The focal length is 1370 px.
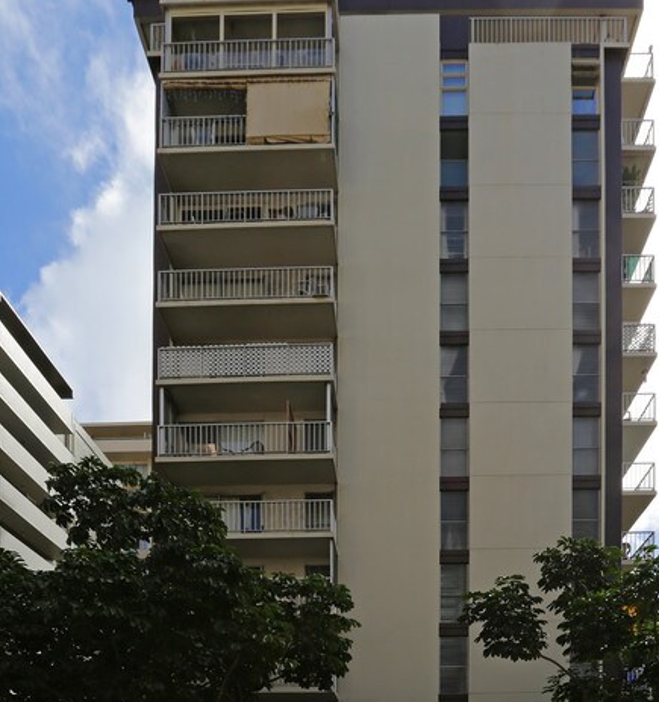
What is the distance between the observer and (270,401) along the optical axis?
37.3 meters

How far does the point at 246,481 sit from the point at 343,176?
29.0 feet

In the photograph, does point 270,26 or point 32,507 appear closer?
point 270,26

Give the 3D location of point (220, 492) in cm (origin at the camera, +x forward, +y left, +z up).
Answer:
(3705, 292, -380)

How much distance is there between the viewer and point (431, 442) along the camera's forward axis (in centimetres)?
3643

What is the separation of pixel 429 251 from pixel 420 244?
0.35 meters

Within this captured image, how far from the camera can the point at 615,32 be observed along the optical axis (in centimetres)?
3880

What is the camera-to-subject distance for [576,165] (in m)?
37.5

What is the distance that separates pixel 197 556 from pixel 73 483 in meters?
3.48

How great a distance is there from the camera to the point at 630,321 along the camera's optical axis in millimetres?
39936

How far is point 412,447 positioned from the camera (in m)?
36.6

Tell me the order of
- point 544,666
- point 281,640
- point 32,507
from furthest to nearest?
point 32,507 → point 544,666 → point 281,640

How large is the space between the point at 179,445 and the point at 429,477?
21.7 feet

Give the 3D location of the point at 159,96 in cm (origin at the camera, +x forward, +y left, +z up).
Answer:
(3880, 476, 718)

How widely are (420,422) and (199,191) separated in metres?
9.30

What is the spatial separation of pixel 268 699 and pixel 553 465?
9.48m

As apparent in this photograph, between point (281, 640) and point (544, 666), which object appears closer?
point (281, 640)

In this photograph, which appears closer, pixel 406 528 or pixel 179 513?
pixel 179 513

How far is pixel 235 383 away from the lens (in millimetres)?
36258

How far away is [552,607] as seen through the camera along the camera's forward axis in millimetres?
26058

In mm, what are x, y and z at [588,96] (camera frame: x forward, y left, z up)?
(38329, -7295, 7195)

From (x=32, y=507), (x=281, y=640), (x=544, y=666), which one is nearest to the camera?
(x=281, y=640)

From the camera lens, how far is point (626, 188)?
3904 cm
